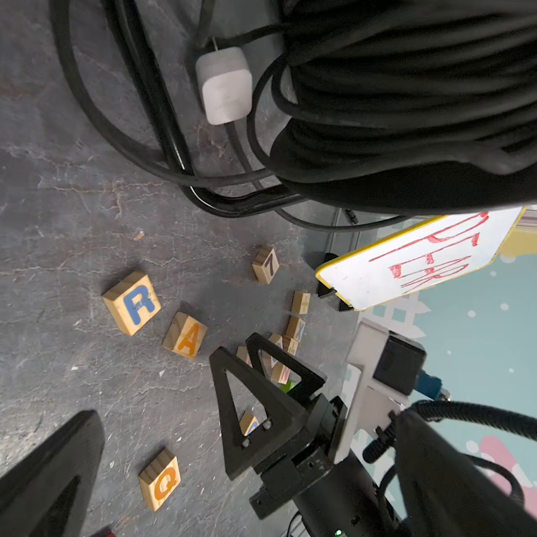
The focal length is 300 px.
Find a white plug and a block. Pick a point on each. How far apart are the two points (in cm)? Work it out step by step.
White plug: pixel (225, 79), depth ~ 20.8 cm
Block: pixel (131, 303), depth ~ 20.3 cm
Gap across the image ~ 15.7 cm
Depth gap = 20.8 - 20.3 = 0.5 cm
Distance = sqrt(gap across the image**2 + depth gap**2) = sqrt(15.7**2 + 0.5**2) = 15.7 cm
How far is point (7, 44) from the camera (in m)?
0.142
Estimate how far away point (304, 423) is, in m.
0.202
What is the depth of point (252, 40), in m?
0.274
